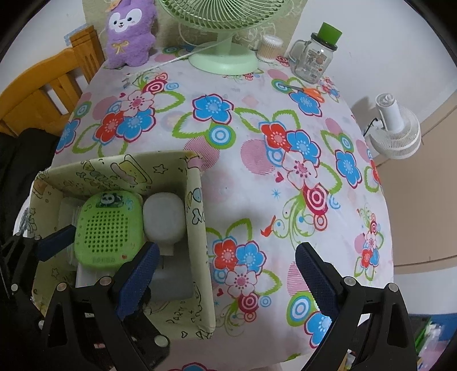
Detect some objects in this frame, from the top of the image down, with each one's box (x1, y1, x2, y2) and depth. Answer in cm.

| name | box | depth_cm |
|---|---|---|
| orange scissors | [278, 83, 325, 103] | 35.3 |
| patterned storage box | [28, 151, 216, 340] | 16.3 |

